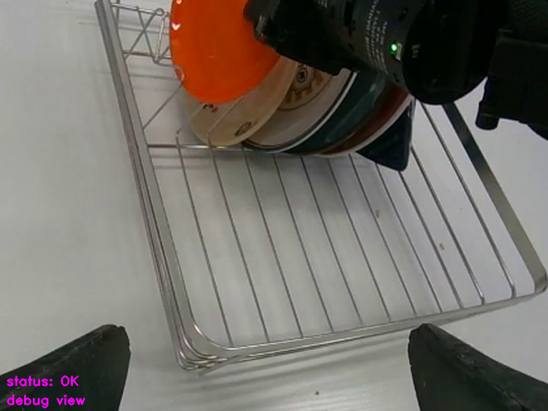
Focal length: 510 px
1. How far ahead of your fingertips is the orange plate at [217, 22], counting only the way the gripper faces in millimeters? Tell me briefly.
About 312 mm along the axis.
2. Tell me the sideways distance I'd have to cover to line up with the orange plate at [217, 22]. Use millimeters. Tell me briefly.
47 mm left or so.
